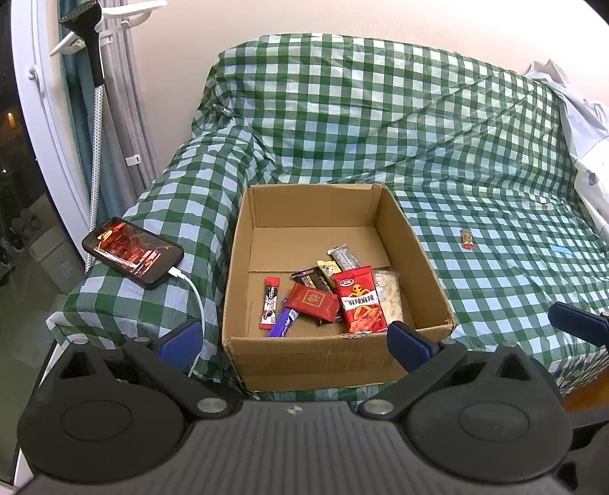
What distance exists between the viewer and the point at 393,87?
0.670 meters

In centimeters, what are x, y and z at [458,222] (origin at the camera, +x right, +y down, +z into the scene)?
(42.4, -8.4, 65.4)

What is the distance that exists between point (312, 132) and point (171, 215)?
1.635 feet

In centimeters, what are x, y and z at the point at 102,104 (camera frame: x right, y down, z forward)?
(-53.8, -41.7, 56.4)

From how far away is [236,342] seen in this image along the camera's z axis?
0.288 metres

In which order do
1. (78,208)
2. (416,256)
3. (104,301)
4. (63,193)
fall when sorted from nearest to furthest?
(104,301)
(416,256)
(63,193)
(78,208)

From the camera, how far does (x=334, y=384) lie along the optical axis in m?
0.362

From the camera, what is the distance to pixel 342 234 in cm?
58.1

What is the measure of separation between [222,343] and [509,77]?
3.578 ft

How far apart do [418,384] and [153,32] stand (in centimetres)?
116.0

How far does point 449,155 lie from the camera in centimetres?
73.5

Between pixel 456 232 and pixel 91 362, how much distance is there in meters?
0.728

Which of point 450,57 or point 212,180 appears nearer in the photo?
point 212,180

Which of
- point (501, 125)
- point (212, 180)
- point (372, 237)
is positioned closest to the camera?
point (212, 180)

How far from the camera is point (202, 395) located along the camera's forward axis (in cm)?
6.2

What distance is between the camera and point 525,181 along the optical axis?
2.431ft

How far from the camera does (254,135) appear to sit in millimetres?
741

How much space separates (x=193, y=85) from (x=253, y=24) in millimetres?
306

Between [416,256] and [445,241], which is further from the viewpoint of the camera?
[445,241]

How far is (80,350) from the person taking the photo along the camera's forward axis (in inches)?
2.83

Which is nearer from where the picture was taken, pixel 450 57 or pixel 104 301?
pixel 104 301

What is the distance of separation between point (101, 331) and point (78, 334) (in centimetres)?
5.9

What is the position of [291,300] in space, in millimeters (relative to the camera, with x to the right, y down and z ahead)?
(-8, 69, 420)
